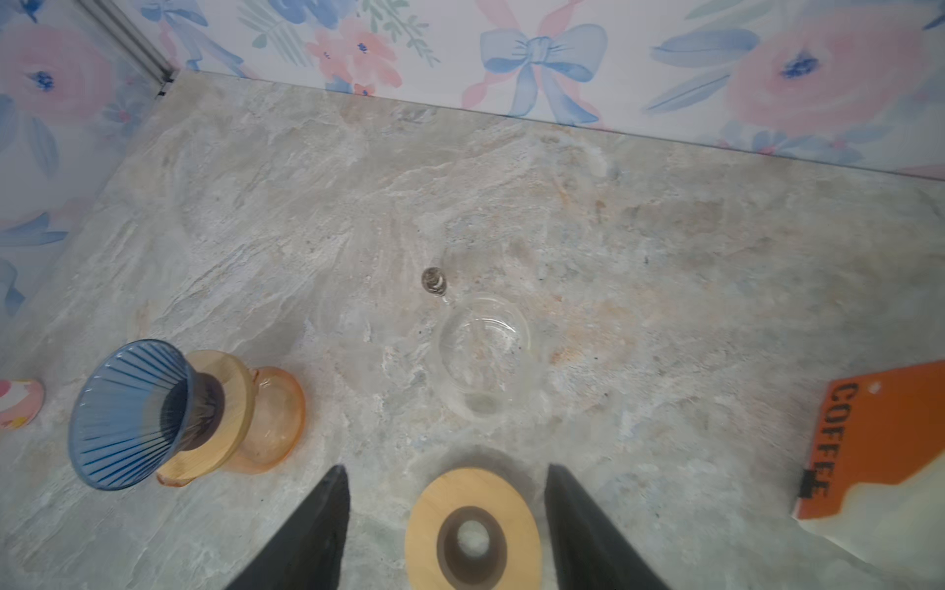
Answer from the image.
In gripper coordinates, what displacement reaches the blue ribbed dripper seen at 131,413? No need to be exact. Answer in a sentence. Move 247 millimeters to the left, 109 millimeters down and 135 millimeters forward.
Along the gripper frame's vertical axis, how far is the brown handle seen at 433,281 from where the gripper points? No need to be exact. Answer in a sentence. The TCP, moving up or down in gripper coordinates to center on the brown handle seen at 433,281, needs to go 64 millimeters down.
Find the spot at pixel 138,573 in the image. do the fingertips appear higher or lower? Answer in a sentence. The fingertips are higher in the image.
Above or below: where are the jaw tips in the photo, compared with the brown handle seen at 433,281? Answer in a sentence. The jaw tips appear below the brown handle seen at 433,281 in the photo.
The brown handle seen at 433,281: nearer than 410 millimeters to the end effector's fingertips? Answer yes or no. yes
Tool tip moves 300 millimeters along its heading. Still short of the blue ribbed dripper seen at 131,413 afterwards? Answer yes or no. no
